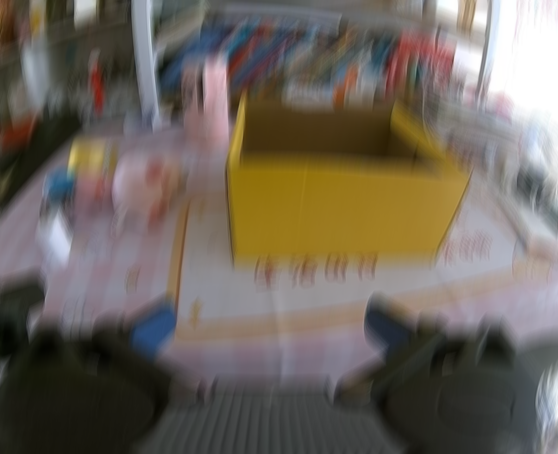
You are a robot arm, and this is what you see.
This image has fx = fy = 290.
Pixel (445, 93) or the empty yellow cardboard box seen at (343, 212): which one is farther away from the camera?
pixel (445, 93)
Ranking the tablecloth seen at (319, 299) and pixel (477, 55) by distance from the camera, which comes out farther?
pixel (477, 55)
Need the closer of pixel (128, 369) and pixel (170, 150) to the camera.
pixel (128, 369)
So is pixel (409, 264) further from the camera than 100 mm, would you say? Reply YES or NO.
YES
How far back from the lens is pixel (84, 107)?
715 mm
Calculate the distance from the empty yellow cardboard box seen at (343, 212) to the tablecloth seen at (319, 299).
85 mm
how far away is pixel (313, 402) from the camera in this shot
52 mm
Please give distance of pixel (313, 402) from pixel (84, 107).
988 mm
